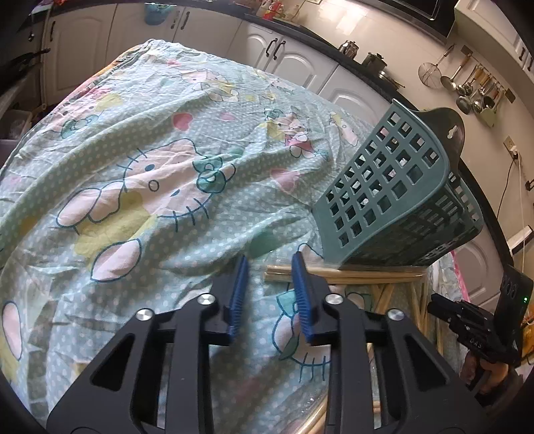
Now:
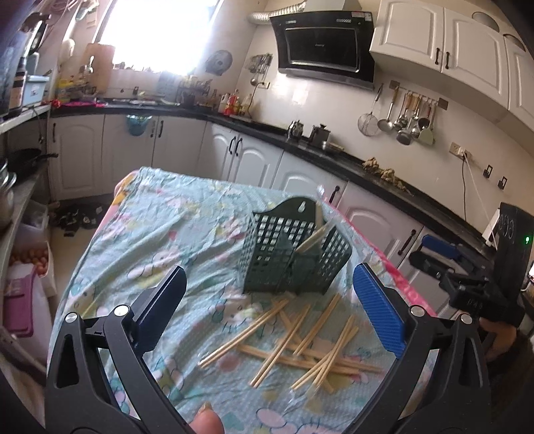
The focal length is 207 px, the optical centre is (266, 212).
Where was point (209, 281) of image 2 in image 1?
[264, 239]
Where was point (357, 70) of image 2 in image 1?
[432, 19]
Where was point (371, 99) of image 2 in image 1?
[440, 53]
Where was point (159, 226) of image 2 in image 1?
[158, 104]
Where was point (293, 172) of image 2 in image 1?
[346, 90]
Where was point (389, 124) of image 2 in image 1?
[453, 85]
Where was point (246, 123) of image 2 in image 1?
[293, 27]
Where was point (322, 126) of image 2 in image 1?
[379, 56]
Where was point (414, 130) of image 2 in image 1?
[477, 103]
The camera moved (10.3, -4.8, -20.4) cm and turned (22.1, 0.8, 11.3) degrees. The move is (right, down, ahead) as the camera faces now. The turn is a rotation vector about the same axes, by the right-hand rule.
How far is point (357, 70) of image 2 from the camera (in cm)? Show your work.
Match in image 1: (432, 19)
Lens distortion: too large to triangulate
Depth by eye ≈ 106.6 cm
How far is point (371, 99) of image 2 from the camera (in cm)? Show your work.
Match in image 1: (440, 53)
Lens distortion: too large to triangulate
Depth by eye ≈ 115.3 cm
